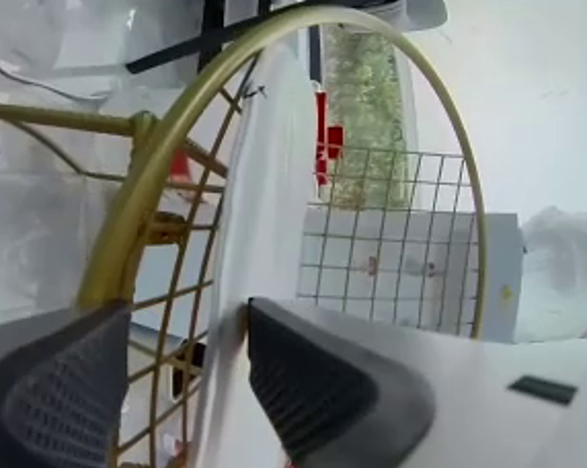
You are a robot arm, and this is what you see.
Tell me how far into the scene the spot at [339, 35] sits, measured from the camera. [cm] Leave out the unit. 125.6
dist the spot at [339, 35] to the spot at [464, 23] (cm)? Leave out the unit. 56.7
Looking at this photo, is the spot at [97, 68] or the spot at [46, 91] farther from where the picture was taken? spot at [97, 68]
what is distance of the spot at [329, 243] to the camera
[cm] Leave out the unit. 50.8
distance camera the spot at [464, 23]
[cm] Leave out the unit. 116.2
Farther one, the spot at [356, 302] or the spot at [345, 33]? spot at [345, 33]
